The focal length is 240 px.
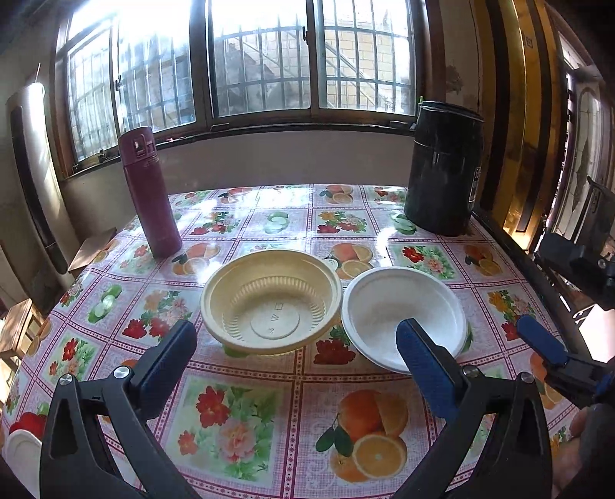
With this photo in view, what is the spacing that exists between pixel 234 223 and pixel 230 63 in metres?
1.25

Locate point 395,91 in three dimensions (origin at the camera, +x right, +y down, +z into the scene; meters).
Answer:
(0.625, -1.008, 1.134)

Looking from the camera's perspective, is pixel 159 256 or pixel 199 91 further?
pixel 199 91

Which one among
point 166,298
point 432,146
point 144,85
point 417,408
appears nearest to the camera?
point 417,408

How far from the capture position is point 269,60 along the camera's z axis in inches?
41.81

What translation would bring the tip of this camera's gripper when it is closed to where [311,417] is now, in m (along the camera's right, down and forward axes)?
(0.014, 0.111, 0.041)

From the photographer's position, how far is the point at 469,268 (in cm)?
31.5

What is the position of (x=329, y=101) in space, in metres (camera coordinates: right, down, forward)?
(0.203, -0.892, 1.194)

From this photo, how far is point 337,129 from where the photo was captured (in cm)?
108.7

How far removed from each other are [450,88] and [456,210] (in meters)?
1.16

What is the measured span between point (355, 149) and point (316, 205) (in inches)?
31.76

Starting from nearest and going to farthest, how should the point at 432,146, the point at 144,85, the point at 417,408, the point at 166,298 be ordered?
the point at 417,408
the point at 166,298
the point at 432,146
the point at 144,85

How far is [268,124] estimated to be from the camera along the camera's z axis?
3.859ft

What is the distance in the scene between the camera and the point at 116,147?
1163mm

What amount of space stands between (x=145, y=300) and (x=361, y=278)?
0.30 metres

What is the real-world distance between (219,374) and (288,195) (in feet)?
1.45

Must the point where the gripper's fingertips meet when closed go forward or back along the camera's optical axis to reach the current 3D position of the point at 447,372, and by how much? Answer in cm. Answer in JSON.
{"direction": "back", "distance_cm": 6.6}

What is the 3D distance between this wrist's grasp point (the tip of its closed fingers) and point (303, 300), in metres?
0.16

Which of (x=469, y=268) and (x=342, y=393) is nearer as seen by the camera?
(x=342, y=393)

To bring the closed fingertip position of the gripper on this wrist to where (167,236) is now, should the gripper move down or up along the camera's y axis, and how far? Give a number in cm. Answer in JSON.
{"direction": "up", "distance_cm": 6.2}

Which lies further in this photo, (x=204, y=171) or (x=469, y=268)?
(x=204, y=171)

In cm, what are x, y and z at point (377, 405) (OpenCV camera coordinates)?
(7.5, 14.1, 17.5)

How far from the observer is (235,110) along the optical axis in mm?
1232

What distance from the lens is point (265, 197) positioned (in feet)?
1.82

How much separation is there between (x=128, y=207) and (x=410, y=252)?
1.69m

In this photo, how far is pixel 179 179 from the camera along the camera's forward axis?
123.8 centimetres

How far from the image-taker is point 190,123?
1.16 metres
